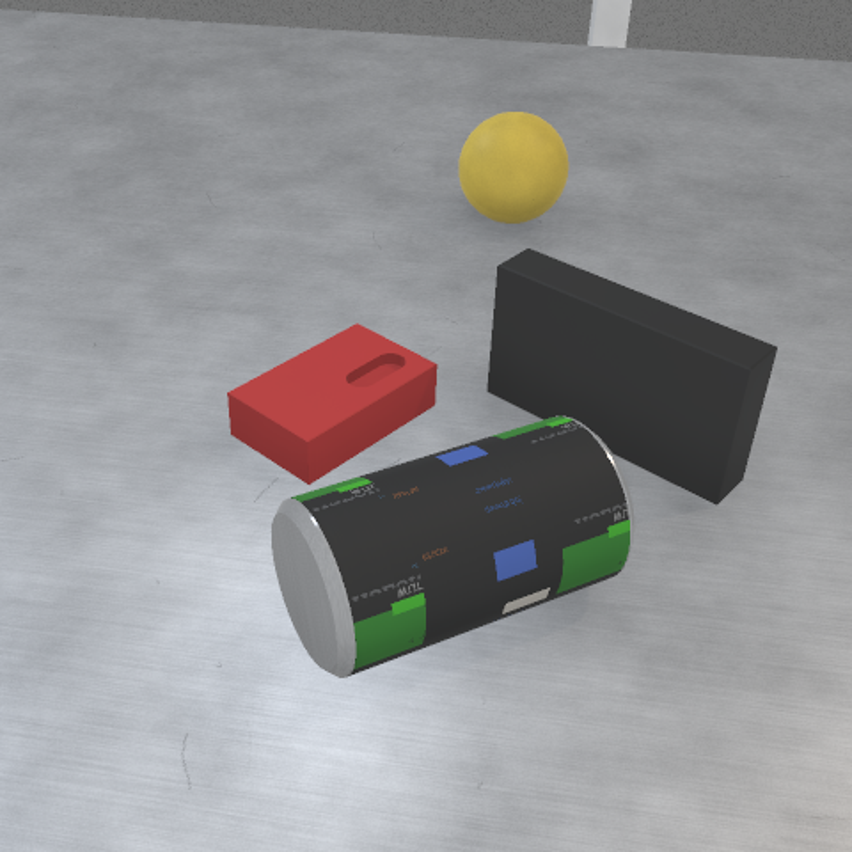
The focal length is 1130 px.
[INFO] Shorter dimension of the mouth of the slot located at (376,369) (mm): 14
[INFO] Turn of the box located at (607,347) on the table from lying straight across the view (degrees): 40
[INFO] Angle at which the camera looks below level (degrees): 37
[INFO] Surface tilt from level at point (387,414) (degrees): 90
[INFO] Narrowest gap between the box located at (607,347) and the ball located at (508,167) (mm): 142
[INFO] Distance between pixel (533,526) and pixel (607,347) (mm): 126
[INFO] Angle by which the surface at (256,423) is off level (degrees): 89
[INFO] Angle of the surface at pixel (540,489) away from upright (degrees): 60
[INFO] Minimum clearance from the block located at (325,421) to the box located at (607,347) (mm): 28
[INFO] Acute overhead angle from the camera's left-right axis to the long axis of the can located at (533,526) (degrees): 29
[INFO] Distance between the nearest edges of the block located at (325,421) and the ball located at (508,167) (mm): 158
